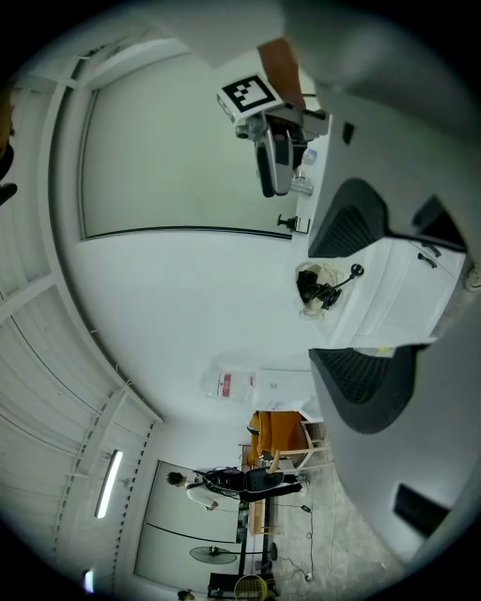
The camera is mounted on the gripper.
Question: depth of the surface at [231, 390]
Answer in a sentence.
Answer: The camera is separated from the surface at [231, 390] by 108.7 centimetres.

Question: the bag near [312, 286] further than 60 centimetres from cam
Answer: no

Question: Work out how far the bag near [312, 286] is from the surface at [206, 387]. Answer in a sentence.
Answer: The estimated distance from the surface at [206, 387] to the bag near [312, 286] is 117.4 centimetres.

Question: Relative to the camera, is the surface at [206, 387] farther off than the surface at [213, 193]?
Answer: yes

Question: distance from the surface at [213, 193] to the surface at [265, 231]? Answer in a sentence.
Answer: Taking depth into account, the surface at [213, 193] and the surface at [265, 231] are 39.6 centimetres apart.

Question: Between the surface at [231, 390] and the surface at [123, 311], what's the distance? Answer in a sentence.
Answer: In the real scene, the surface at [231, 390] and the surface at [123, 311] are separated by 116.6 centimetres, point to point.

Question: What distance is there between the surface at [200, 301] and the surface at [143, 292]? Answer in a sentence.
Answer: distance from the surface at [200, 301] to the surface at [143, 292] is roughly 45.4 centimetres

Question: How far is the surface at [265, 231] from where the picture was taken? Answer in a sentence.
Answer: The camera is separated from the surface at [265, 231] by 81.7 centimetres.

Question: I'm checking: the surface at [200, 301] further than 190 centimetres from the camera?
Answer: no

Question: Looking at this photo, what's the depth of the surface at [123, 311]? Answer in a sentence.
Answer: The camera sees the surface at [123, 311] at a depth of 103.9 centimetres.

